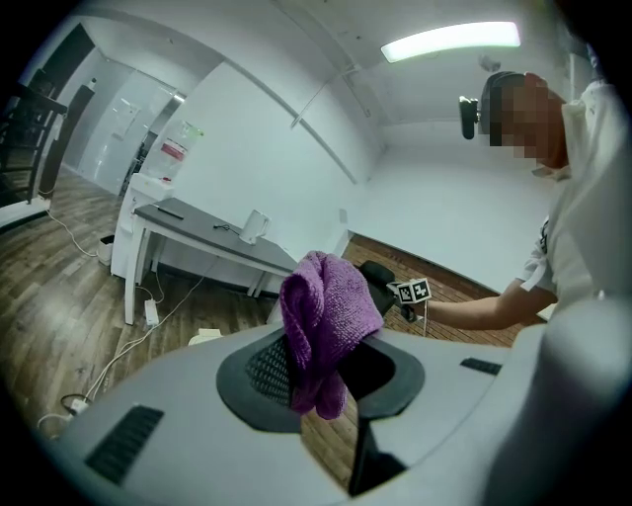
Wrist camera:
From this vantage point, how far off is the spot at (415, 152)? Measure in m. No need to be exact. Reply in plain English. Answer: The depth is 1.9 metres.
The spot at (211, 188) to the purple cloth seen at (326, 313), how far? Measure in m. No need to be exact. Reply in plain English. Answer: About 1.6 metres apart.
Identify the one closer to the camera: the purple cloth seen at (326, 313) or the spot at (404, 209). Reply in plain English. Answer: the purple cloth seen at (326, 313)
